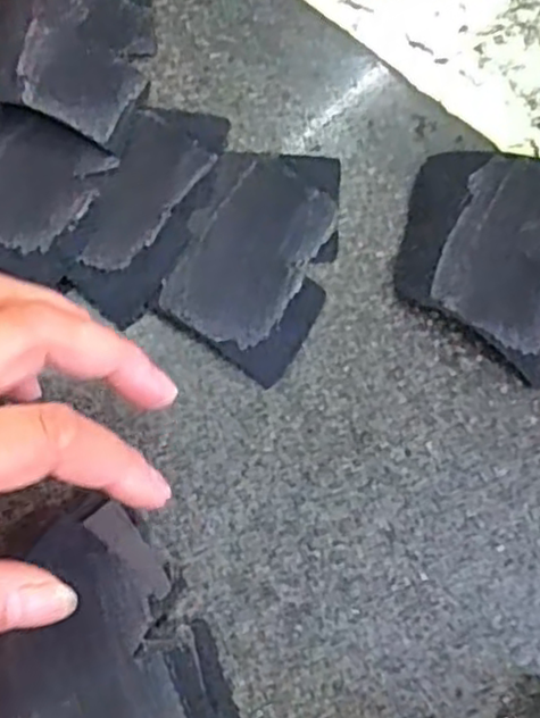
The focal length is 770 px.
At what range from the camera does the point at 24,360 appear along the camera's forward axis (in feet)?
0.710

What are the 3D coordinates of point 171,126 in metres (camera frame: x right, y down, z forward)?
(-0.043, -0.100, 0.323)

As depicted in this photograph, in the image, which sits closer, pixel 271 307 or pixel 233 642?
pixel 233 642

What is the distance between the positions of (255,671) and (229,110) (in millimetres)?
226

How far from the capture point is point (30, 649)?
0.256m

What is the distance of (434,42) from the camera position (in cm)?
38.1

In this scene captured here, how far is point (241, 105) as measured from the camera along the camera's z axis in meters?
0.336

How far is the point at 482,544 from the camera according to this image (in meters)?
0.295

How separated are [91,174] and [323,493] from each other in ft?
0.517

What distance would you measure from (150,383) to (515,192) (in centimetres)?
18.1

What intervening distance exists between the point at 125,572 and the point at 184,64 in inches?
8.60

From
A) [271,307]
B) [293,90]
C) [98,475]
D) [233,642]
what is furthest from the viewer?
[293,90]

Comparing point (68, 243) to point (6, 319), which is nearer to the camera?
point (6, 319)

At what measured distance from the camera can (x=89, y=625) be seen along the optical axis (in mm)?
261

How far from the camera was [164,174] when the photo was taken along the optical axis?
0.314m

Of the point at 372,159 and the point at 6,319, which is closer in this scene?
the point at 6,319

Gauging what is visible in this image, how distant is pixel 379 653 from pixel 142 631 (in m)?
0.084

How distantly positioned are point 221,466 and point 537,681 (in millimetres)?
134

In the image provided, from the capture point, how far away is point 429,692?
0.280 metres

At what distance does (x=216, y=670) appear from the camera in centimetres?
27.1

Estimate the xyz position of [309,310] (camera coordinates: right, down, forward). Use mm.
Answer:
(16, -20, 312)

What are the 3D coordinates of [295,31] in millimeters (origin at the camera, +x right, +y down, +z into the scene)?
(12, -153, 349)

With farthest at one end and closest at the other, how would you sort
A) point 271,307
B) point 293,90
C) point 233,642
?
point 293,90
point 271,307
point 233,642
